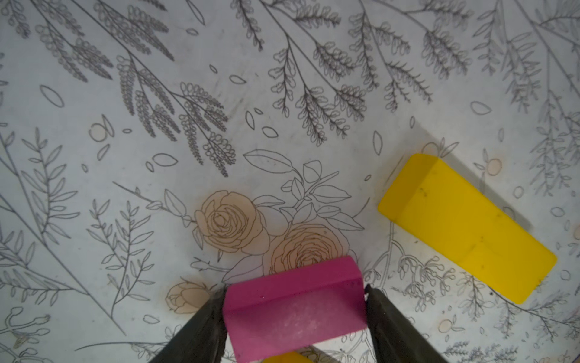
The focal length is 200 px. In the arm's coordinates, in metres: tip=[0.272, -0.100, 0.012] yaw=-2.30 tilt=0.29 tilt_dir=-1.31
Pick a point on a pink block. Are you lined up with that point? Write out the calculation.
Pink block: pixel (297, 308)
Spot straight below the gripper: (293, 298)
Error right in the image ≈ 0.000 m
Error up in the image ≈ 0.003 m
Image right, in the arm's axes = (cos(yaw), sin(yaw)) = (cos(-2.30), sin(-2.30)) = (-0.666, -0.746)
Image up, in the arm's axes = (-sin(yaw), cos(yaw)) = (0.746, -0.666)
Move = error right × image right + error up × image up = 0.000 × (-0.666, -0.746) + 0.003 × (0.746, -0.666) = (0.002, -0.002) m
Goal = tip + move = (0.272, -0.100) + (0.002, -0.002) = (0.274, -0.102) m
Distance to move = √(0.002² + (-0.002)²) = 0.003 m
Lined up (within 0.02 m)? 0.003 < 0.02, so yes
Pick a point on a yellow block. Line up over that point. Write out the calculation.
Yellow block: pixel (432, 202)
Spot straight below the gripper: (293, 298)
Error right in the image ≈ 0.056 m
Error up in the image ≈ 0.044 m
Image right, in the arm's axes = (cos(yaw), sin(yaw)) = (cos(-2.30), sin(-2.30)) = (-0.666, -0.746)
Image up, in the arm's axes = (-sin(yaw), cos(yaw)) = (0.746, -0.666)
Move = error right × image right + error up × image up = 0.056 × (-0.666, -0.746) + 0.044 × (0.746, -0.666) = (-0.004, -0.071) m
Goal = tip + move = (0.272, -0.100) + (-0.004, -0.071) = (0.268, -0.171) m
Distance to move = √((-0.004)² + (-0.071)²) = 0.071 m
Already lined up (within 0.02 m)? 0.071 ≥ 0.02, so no
